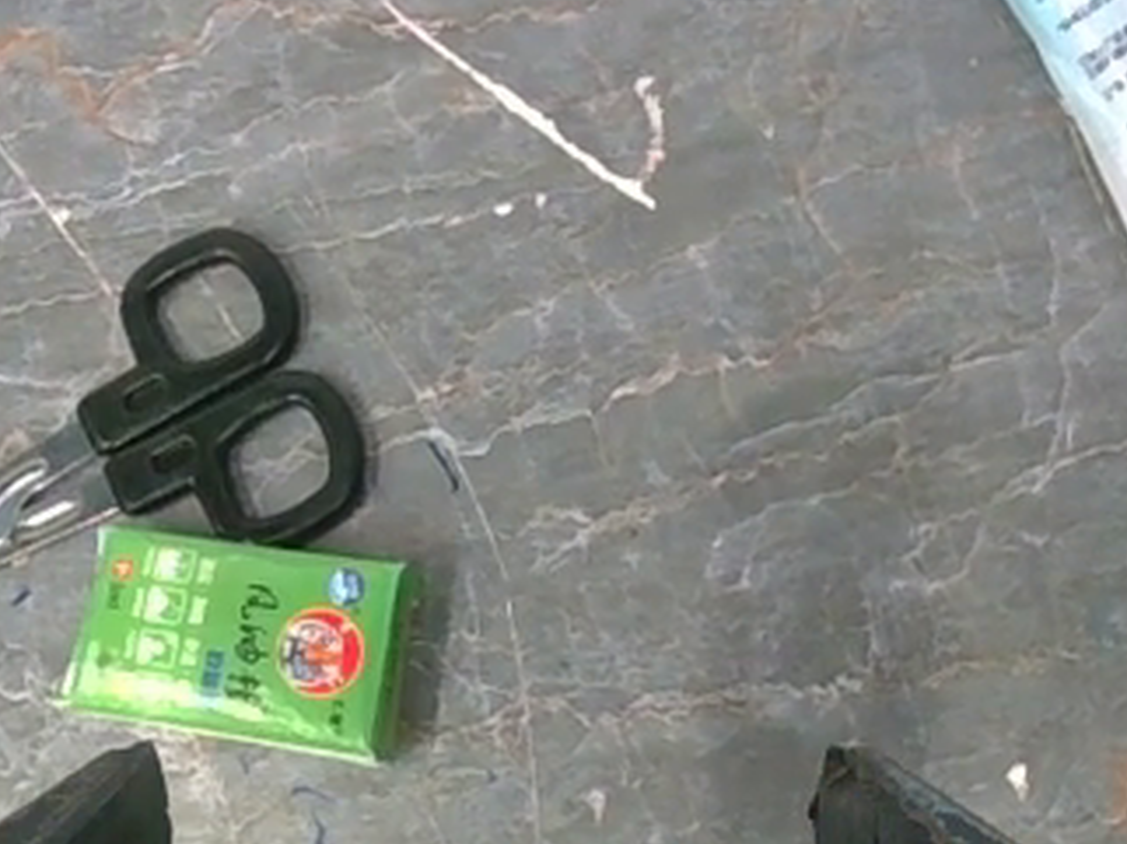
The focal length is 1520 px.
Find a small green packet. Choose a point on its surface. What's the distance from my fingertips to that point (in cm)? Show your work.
Where the fingertips would meet: pixel (487, 777), depth ≈ 15.0 cm
Small green packet: pixel (236, 635), depth ≈ 26.4 cm
Ahead = object depth - fingertip depth = 26.4 - 15.0 = 11.4 cm
Right of the fingertips ≈ -4.5 cm
Down from the fingertips ≈ -1.2 cm
Total distance = √(ahead² + right² + down²) = √(11.4² + (-4.5)² + (-1.2)²) = 12.3 cm
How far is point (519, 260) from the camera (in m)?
0.283
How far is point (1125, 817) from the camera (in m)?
0.255
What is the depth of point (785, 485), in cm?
27.0
